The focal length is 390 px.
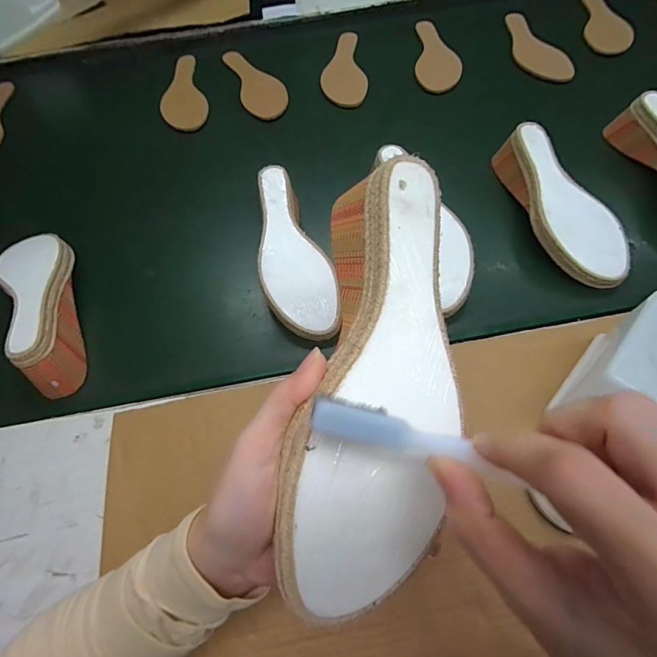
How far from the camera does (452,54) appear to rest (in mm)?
723

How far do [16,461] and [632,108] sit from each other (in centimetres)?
87.6

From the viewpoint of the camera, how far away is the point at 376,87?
69.1cm

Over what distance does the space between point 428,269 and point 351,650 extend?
0.989 ft

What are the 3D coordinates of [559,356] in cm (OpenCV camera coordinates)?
(23.8, 2.9, 40.3)

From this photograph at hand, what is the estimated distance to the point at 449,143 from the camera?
1.974 ft

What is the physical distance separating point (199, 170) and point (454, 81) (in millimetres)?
470

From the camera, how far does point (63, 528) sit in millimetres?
362

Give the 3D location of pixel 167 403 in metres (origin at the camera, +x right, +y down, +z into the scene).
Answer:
(-0.168, 0.079, 0.408)

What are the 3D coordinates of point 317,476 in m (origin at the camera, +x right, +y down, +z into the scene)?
(-0.005, 0.065, 0.172)

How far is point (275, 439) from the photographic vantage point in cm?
18.2

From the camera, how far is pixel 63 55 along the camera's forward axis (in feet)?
2.666

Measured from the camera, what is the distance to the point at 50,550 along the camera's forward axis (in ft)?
1.166

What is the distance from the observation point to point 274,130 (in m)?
0.642

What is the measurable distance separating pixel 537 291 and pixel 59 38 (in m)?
1.057

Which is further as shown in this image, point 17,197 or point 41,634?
point 17,197

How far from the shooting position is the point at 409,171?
0.731 feet

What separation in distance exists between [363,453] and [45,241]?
1.807 feet

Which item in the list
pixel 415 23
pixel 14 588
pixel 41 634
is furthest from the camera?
pixel 415 23

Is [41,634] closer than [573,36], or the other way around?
[41,634]

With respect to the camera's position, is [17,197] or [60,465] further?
[17,197]

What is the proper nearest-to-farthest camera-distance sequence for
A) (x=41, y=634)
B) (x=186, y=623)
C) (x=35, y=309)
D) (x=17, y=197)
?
(x=186, y=623) → (x=41, y=634) → (x=35, y=309) → (x=17, y=197)
